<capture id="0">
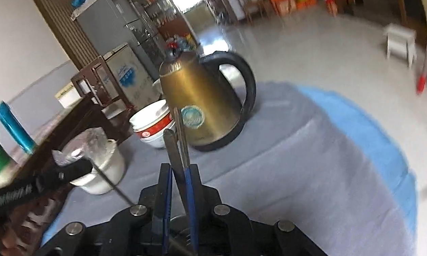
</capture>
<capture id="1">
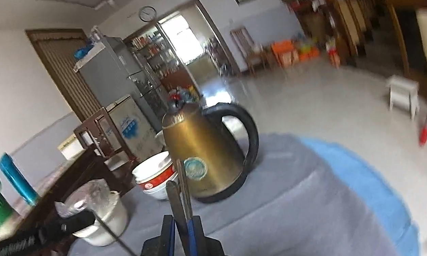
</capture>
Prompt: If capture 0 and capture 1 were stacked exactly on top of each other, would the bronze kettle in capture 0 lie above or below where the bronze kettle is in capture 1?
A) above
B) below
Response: A

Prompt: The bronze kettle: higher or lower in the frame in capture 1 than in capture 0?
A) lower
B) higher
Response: A

